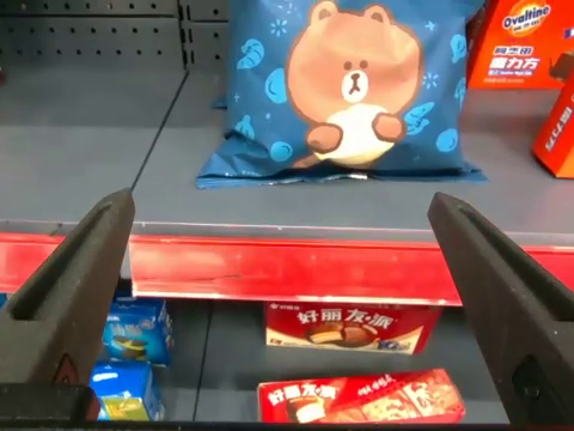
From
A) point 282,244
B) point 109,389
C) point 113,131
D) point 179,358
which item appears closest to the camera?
point 282,244

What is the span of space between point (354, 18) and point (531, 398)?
21.6cm

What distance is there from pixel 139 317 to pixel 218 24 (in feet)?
1.23

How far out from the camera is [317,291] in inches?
9.77

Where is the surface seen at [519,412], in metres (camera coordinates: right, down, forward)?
(0.049, 0.041, 0.086)

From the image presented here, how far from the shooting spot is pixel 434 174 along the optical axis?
28.9 centimetres

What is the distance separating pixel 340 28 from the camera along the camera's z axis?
0.769ft

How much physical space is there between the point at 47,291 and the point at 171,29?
0.44 meters

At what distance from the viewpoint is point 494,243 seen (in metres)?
0.10

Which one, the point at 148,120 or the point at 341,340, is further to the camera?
the point at 341,340

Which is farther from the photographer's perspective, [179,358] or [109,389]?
[179,358]

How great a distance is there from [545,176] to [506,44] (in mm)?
169

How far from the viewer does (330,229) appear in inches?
9.56

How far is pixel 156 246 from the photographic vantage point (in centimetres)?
23.8

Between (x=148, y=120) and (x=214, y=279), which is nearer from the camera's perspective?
(x=214, y=279)

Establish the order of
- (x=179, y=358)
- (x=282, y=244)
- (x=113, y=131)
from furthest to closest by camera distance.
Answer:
(x=179, y=358) → (x=113, y=131) → (x=282, y=244)

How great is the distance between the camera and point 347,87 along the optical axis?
0.24 meters

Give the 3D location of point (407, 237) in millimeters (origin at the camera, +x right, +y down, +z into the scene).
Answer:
(72, 14, 244)

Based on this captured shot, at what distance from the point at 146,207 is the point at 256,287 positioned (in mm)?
91

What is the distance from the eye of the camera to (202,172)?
11.05 inches

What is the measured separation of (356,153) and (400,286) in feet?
0.29

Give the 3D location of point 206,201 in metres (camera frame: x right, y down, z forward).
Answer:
(-0.055, -0.009, 0.262)

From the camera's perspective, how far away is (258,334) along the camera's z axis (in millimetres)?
580
